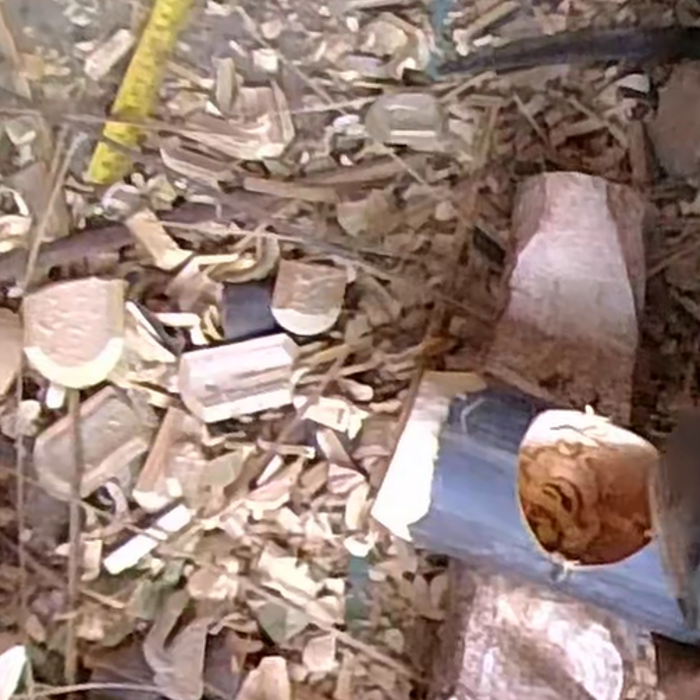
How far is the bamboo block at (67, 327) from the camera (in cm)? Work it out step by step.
Edges: (75, 279), (75, 390)
True size ≈ 5.5 cm
Apparent size = 390 - 279 = 111 px
Focal length ≈ 960 px
Distance = focal length · true size / apparent size = 960 · 5.5 / 111 = 47.6 cm
